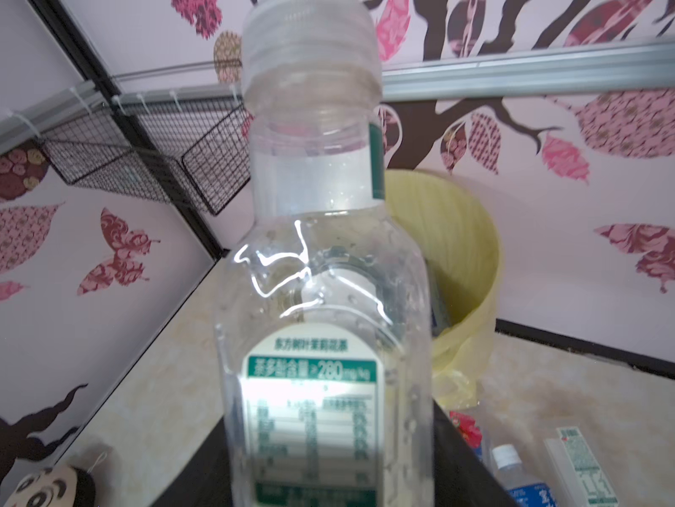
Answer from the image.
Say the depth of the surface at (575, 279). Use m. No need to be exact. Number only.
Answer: 0.46
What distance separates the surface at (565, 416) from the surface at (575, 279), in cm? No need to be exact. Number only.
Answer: 19
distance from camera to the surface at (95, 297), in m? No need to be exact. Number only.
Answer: 0.61
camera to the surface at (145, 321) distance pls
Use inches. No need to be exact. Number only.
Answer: 28
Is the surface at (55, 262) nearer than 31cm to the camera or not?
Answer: nope
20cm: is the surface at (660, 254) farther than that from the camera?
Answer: yep
